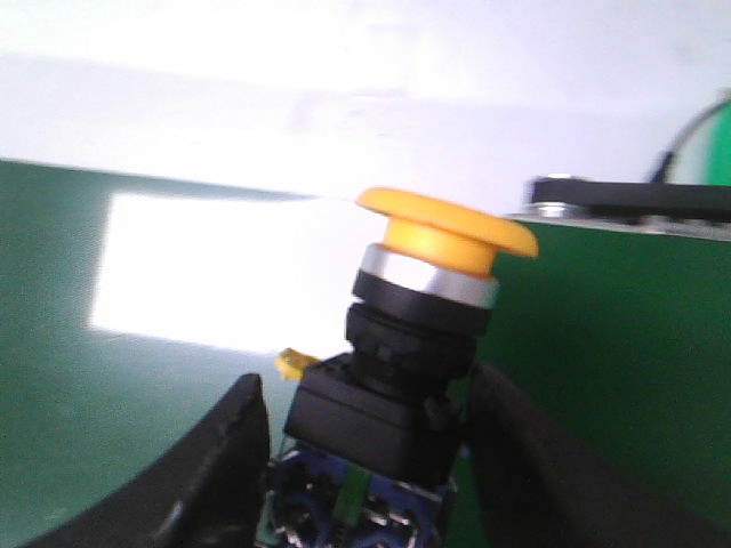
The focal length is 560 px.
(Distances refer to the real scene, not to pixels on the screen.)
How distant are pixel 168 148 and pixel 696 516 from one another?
281mm

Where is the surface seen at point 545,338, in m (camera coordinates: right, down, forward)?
(0.065, 0.028, 0.208)

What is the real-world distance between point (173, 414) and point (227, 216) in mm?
78

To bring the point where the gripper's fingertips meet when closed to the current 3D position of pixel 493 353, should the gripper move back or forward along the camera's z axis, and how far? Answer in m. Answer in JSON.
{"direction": "forward", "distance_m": 0.091}

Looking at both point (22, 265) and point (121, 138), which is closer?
point (22, 265)

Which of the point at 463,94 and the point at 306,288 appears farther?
the point at 463,94

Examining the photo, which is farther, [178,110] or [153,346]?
[178,110]

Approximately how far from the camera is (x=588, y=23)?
29.7 cm

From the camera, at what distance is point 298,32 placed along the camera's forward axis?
0.301 m

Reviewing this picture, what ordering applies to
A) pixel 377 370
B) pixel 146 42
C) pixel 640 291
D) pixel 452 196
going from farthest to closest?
pixel 146 42 > pixel 452 196 > pixel 640 291 > pixel 377 370

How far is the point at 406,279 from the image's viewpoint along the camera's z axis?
0.107m

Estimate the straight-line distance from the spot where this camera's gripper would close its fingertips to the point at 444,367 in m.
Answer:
0.021

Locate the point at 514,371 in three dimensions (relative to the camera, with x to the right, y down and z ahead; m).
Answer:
(0.053, 0.040, 0.207)

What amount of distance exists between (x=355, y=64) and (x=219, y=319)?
0.518 feet

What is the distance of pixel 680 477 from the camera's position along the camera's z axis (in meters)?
0.201

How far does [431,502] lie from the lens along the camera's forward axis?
10.4 centimetres

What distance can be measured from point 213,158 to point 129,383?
0.126 metres

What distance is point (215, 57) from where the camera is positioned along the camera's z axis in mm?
299

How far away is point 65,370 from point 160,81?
160 mm

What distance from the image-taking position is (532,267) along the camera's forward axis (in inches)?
8.30

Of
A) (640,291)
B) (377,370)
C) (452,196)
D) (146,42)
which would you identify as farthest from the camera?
(146,42)

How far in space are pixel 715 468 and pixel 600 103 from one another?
17.6 cm

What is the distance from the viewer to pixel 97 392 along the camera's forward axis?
21.2 cm

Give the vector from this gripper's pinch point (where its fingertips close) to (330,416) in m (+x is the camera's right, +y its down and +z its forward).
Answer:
(-0.008, -0.003, -0.011)

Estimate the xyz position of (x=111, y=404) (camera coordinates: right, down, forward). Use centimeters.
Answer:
(-9.7, 5.4, 21.2)

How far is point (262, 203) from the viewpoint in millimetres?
219

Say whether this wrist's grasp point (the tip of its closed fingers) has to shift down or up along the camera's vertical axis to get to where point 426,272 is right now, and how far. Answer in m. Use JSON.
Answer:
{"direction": "up", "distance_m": 0.030}
